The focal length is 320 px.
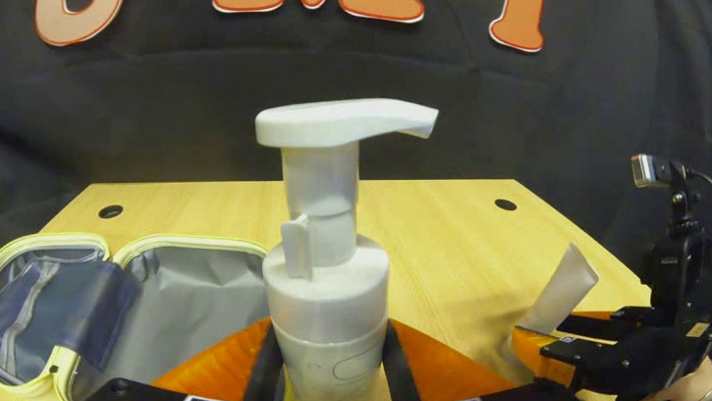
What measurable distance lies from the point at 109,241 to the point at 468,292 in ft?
2.031

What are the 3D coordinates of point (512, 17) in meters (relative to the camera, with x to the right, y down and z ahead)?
(0.354, -0.449, 0.517)

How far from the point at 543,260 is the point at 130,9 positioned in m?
0.922

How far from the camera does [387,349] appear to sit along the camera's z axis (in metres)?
0.127

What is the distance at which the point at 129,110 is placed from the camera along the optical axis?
489mm

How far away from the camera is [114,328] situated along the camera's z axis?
0.259 meters

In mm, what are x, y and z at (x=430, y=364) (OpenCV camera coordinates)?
(29, 70, 102)

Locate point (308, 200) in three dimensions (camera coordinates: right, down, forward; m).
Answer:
(-0.014, 0.000, 0.090)

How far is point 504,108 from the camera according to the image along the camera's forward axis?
26.33 inches

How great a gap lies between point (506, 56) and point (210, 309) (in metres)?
0.779

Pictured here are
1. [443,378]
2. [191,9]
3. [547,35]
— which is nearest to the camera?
[443,378]

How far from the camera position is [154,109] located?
50.5cm

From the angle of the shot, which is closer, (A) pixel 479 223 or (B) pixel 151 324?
(B) pixel 151 324

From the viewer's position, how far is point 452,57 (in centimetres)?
56.6

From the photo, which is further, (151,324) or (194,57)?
(194,57)

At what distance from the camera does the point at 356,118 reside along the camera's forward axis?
81 mm

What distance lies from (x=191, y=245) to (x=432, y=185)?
0.561m

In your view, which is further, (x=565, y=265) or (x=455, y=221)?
(x=455, y=221)

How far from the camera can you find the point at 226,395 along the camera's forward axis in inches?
2.94

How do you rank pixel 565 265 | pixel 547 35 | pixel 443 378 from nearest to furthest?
pixel 443 378
pixel 565 265
pixel 547 35

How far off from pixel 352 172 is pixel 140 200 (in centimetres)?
67.7

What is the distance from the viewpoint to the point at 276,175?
2.276 ft

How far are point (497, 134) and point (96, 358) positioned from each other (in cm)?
89.3
